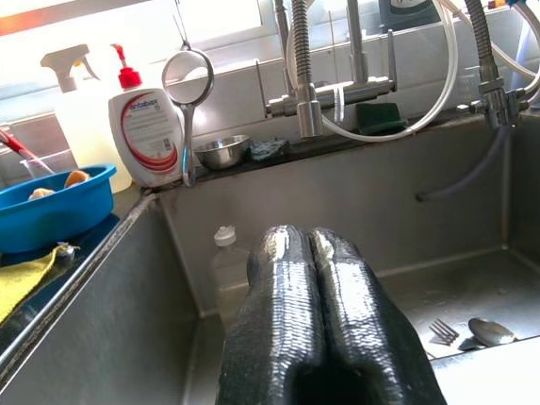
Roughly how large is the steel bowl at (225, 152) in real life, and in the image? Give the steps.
Real size: about 7.6 cm
Edge pixels: (200, 161), (249, 145)
Size in pixels = sqrt((249 - 200)^2 + (161 - 145)^2) = 52 px
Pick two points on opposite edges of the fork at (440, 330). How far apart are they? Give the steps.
Real size: about 3.5 cm
Edge pixels: (432, 323), (452, 342)
Size in pixels = sqrt((452 - 432)^2 + (342 - 323)^2) = 28 px
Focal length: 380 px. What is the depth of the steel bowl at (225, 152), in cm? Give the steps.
Distance = focal length * real size / size in pixels = 380 * 7.6 / 52 = 55.5 cm
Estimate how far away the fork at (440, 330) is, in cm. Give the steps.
Distance = focal length * real size / size in pixels = 380 * 3.5 / 28 = 47.5 cm
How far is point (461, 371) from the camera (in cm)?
14.2
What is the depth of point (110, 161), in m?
0.55
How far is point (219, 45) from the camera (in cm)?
62.1
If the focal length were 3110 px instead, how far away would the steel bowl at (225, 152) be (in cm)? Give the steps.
Distance = focal length * real size / size in pixels = 3110 * 7.6 / 52 = 454.5 cm
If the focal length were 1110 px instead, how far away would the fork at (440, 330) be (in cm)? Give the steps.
Distance = focal length * real size / size in pixels = 1110 * 3.5 / 28 = 138.8 cm
